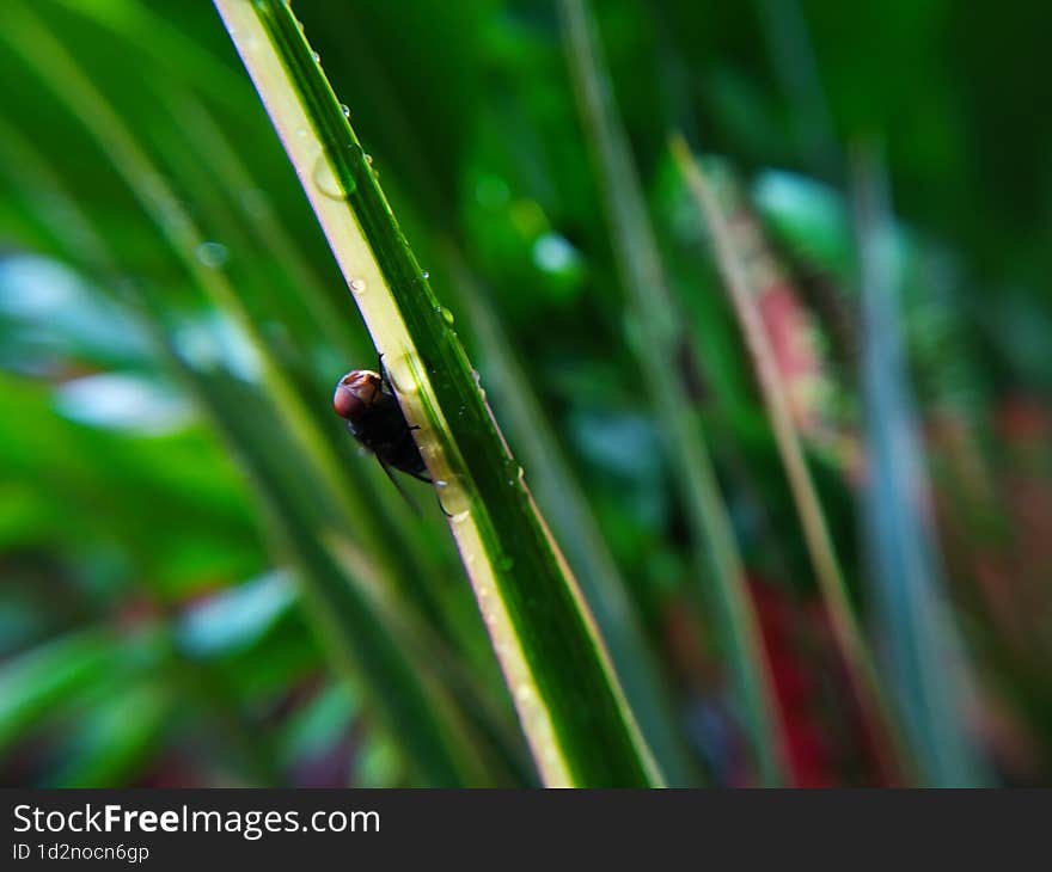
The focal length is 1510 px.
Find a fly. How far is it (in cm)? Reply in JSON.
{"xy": [379, 422], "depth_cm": 8.5}
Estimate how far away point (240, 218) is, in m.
0.134
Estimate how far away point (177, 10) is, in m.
0.144
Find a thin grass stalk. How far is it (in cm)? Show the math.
Position in the image: (795, 470)
Edge pixels: (680, 135), (895, 775)
Apparent span = √((895 − 680)² + (775 − 135)²) = 675 px
Actual span ≈ 5.5 cm
Depth = focal length × actual span ÷ apparent span = 1510 × 5.5 ÷ 675 = 12.3 cm
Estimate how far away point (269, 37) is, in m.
0.070
